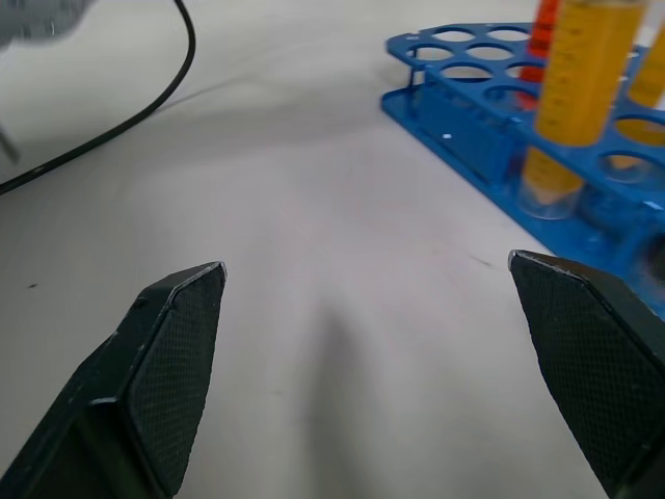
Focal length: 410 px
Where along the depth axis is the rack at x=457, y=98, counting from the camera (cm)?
22.8 cm
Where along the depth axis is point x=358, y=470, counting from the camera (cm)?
12.9 cm
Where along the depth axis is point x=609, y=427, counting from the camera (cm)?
6.6 cm
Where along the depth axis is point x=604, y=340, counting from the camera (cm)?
6.7 cm
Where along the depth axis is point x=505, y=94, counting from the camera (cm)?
22.0 cm
